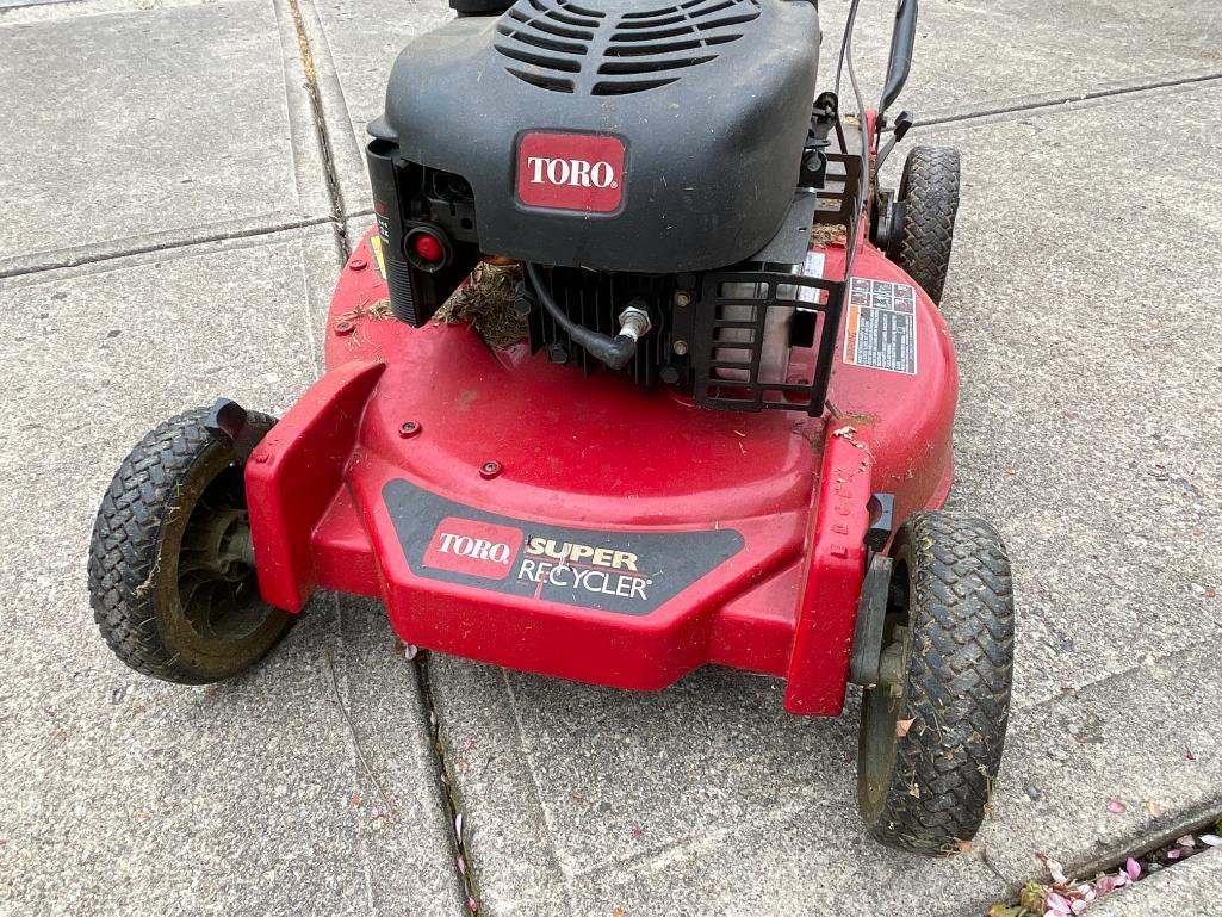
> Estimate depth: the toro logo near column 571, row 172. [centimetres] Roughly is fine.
86 centimetres
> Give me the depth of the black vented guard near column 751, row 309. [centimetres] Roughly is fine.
98 centimetres
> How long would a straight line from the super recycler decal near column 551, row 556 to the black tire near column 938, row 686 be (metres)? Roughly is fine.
0.27 metres
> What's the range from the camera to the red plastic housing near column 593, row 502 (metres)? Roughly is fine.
0.97 metres
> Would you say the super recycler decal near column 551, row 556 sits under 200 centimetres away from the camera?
Yes
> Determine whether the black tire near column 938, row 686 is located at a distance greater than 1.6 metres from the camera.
No
